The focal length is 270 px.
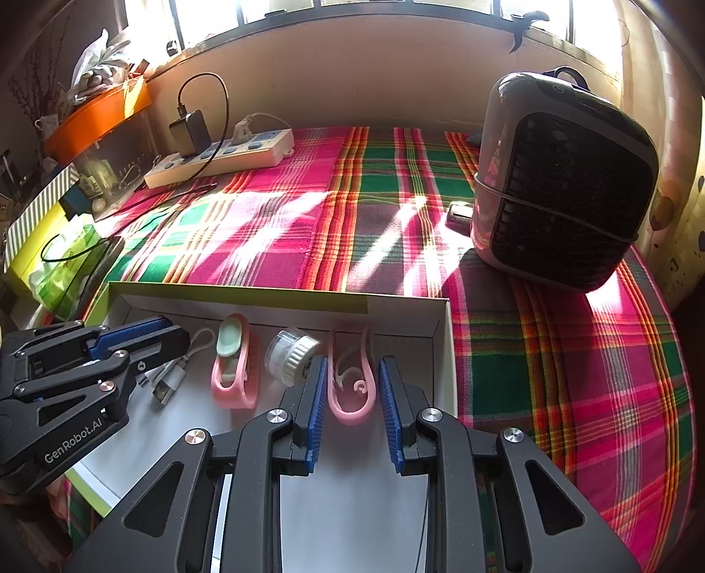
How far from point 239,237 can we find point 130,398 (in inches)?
6.17

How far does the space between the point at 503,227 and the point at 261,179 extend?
0.829ft

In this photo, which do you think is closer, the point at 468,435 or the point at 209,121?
the point at 468,435

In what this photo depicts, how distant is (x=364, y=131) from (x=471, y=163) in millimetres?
166

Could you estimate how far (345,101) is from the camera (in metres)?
0.36

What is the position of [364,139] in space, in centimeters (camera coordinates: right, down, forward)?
(1.9, -21.3, 32.6)

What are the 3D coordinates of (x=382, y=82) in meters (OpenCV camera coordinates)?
(0.050, -0.332, 0.323)

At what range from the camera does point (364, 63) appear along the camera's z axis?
30.3cm

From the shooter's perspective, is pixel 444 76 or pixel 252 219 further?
pixel 444 76

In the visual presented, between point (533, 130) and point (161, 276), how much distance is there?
28.2 cm

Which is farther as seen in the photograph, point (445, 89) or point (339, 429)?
point (445, 89)

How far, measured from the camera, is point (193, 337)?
0.15m

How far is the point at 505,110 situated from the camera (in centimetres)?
9.4

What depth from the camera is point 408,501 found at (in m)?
0.09

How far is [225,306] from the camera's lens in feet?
0.48

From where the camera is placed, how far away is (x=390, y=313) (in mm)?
130

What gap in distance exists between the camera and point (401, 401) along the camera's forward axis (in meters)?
0.09
